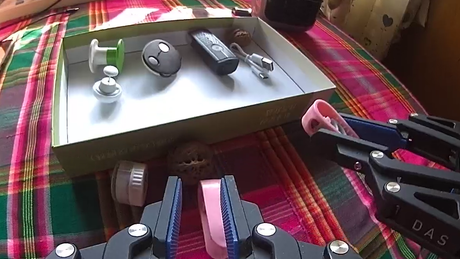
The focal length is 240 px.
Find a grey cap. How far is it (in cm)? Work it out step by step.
Location: (130, 183)
Edge pixels: (111, 181), (147, 186)
Size in pixels = √((147 - 111)² + (186 - 181)²) = 36 px
Physical size ≈ 2.1 cm
Depth = focal length × physical size / size in pixels = 240 × 2.1 / 36 = 14.0 cm
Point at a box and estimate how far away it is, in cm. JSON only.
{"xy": [192, 125], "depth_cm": 15.9}
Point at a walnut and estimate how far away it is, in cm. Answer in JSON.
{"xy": [190, 161], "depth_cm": 14.9}
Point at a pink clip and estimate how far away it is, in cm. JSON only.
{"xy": [211, 220], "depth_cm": 12.3}
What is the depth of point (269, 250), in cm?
7.0
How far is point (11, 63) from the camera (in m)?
0.228
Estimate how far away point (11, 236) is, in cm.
11.3
